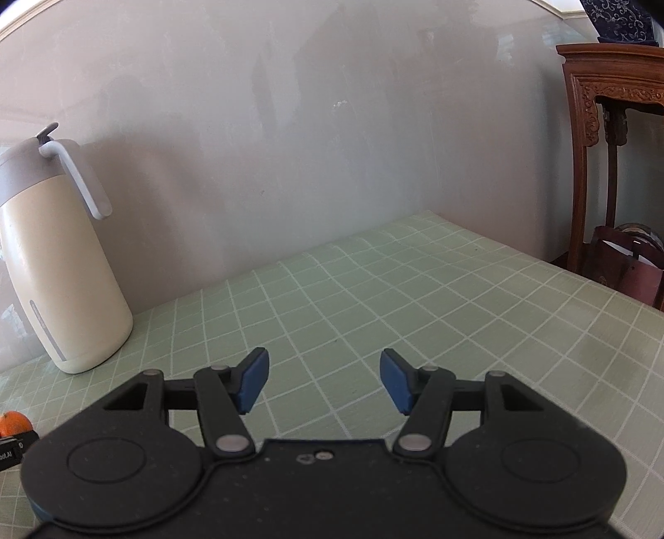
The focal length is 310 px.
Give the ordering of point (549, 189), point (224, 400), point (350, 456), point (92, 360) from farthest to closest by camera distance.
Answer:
point (549, 189), point (92, 360), point (224, 400), point (350, 456)

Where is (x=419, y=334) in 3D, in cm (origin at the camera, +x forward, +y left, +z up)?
(22.8, -7.3, -4.0)

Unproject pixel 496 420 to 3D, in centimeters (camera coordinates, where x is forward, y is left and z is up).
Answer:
(6.0, -4.1, -3.3)

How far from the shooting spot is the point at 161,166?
345mm

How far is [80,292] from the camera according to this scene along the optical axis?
251 millimetres

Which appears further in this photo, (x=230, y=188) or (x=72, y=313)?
(x=230, y=188)

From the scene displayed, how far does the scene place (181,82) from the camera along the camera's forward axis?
1.028 feet

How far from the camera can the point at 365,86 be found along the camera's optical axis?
1.311ft

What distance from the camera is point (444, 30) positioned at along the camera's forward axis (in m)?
0.40

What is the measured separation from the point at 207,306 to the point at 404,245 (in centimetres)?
25.2

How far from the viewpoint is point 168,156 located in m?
0.34

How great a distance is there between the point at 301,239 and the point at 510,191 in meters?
0.48

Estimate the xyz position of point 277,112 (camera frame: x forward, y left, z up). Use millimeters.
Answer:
(375, 64, 231)

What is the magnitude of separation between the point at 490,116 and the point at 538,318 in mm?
492

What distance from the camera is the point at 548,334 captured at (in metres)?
0.18

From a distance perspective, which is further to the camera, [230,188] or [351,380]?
[230,188]

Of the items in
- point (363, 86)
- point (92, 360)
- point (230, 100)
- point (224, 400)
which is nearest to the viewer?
point (224, 400)

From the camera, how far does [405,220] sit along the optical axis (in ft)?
1.53

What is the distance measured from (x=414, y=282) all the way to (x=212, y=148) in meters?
0.30

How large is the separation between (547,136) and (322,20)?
0.61m

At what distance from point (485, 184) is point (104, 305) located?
65.9 cm

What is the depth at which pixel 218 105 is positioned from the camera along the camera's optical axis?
1.130 ft

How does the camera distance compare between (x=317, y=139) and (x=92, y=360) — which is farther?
(x=317, y=139)
